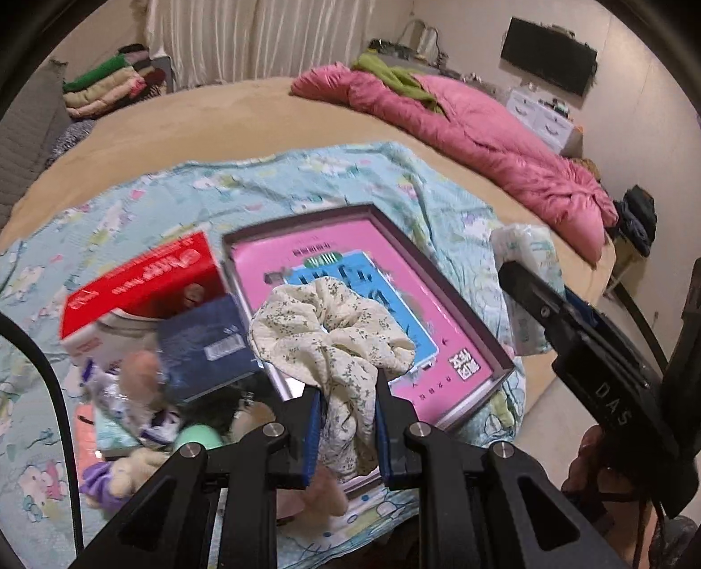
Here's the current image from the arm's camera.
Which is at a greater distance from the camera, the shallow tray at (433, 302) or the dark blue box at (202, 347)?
The shallow tray

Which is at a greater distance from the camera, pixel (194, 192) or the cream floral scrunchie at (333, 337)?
Pixel (194, 192)

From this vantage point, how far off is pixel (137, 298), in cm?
17.7 cm

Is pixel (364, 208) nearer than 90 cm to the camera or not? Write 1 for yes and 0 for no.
1

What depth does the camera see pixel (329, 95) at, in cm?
89.1 cm

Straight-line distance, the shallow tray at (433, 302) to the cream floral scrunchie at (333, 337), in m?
0.247 m

